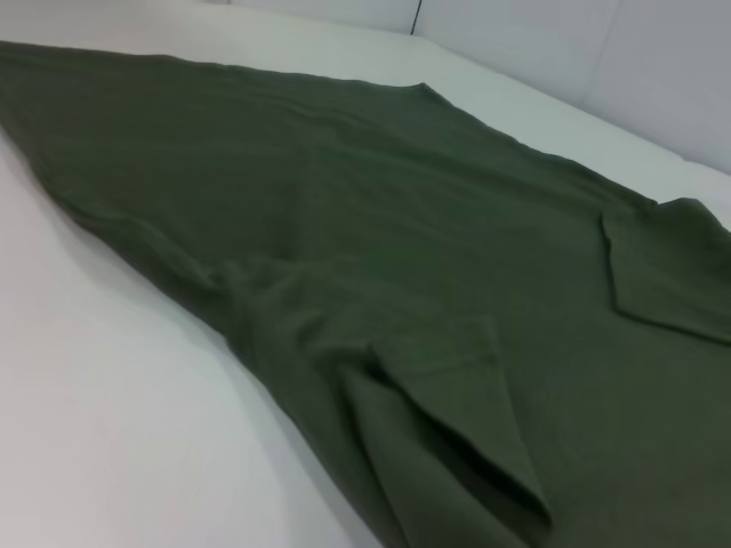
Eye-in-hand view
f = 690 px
[request] How far off is the folded sleeve at (457,377) from whoever took this picture? Measure in centimeters.
[reply] 31.1
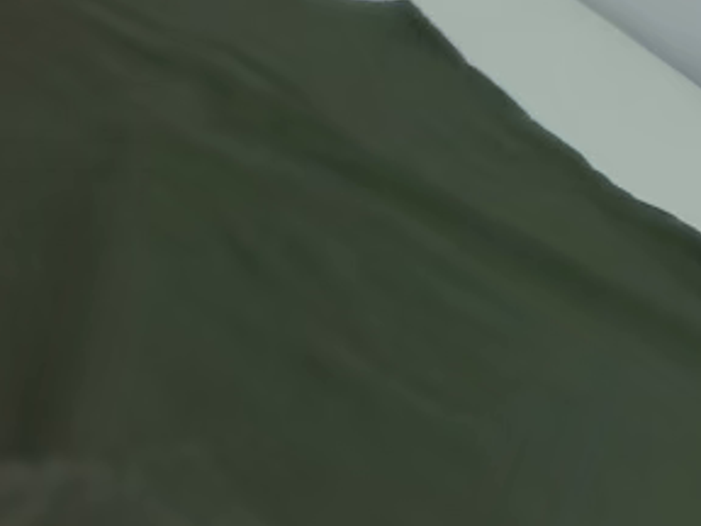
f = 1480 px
[request] How far off is the shirt at (295,376) from whoever took this picture? Measure in centimeters.
[reply] 42.0
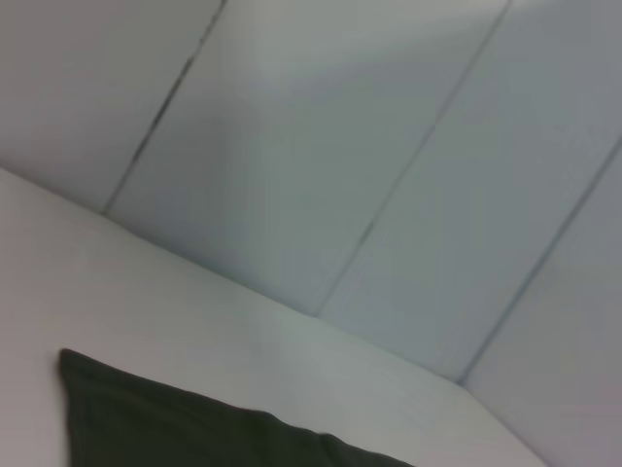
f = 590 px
[request] How far off is the pale panelled wall at (389,147) from whoever took this picture? Measure in centimeters.
[reply] 97.8
